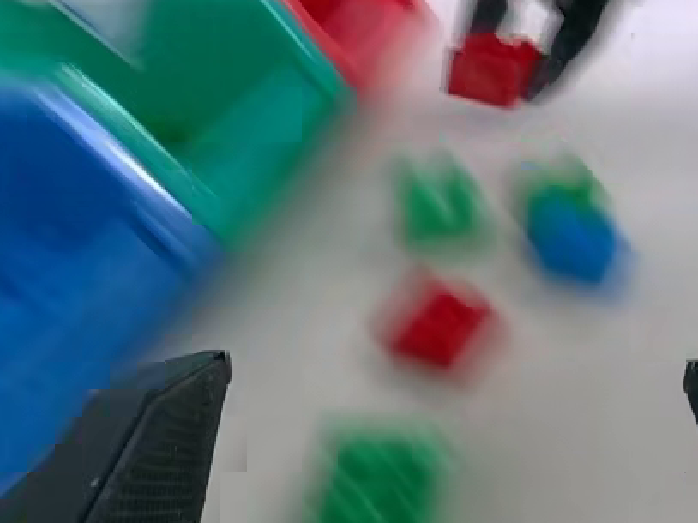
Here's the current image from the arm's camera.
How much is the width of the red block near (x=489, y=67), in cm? 4.0 centimetres
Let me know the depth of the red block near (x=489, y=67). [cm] 32.2 centimetres
